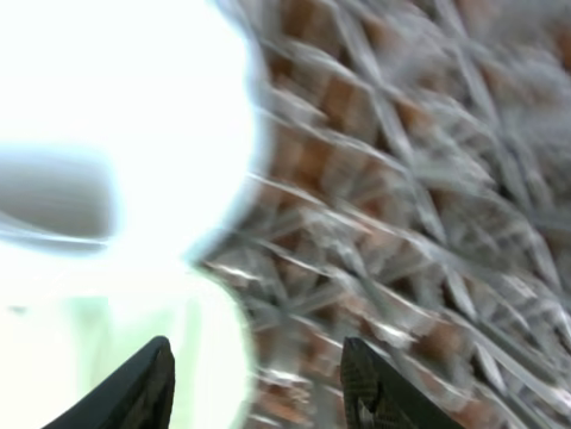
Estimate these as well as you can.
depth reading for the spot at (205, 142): 23.0cm.
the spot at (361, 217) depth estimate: 23.9cm.
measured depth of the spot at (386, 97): 23.0cm.
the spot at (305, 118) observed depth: 23.2cm.
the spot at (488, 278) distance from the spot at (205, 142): 19.2cm.
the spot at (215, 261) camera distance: 23.9cm.
